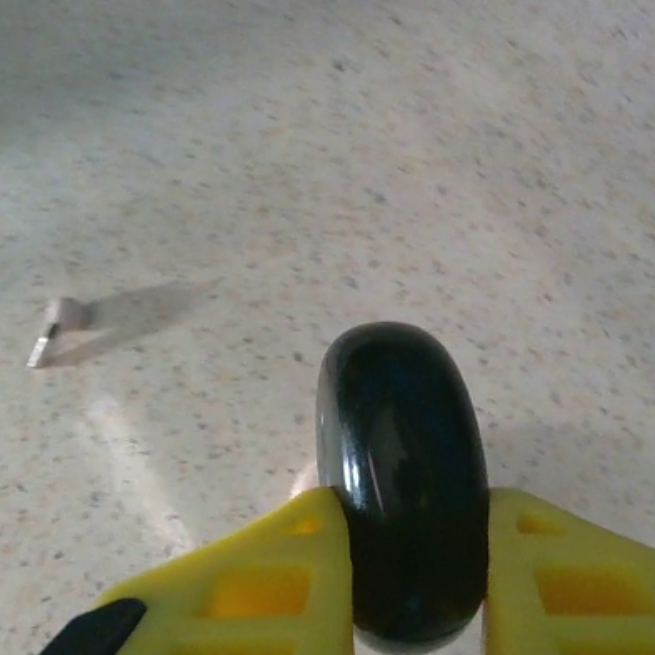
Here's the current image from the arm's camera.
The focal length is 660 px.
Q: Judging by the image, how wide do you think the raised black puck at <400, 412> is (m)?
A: 0.019 meters
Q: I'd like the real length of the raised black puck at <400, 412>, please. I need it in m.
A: 0.045 meters
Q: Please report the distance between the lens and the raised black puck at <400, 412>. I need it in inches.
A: 3.4 inches
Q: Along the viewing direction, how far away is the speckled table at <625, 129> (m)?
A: 0.269 meters
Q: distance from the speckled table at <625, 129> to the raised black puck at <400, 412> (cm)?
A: 21.9 centimeters
